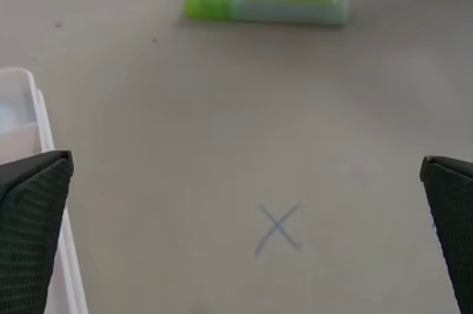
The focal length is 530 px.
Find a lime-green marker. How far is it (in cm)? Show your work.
Pixel: (208, 1)
Edge pixels: (185, 1), (348, 8)
Size in pixels = √((348 − 185)² + (8 − 1)²) = 163 px
True size ≈ 10.7 cm
Depth = focal length × true size / size in pixels = 530 × 10.7 / 163 = 34.8 cm
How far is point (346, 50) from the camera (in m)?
0.306
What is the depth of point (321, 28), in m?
0.330
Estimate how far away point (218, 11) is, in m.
0.346
